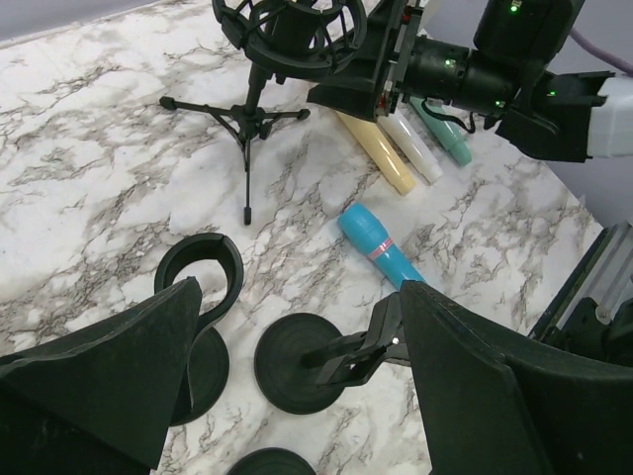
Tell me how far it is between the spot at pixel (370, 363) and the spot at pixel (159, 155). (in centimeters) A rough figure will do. 38cm
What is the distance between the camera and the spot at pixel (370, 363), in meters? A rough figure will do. 0.22m
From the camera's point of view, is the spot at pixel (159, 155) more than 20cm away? yes
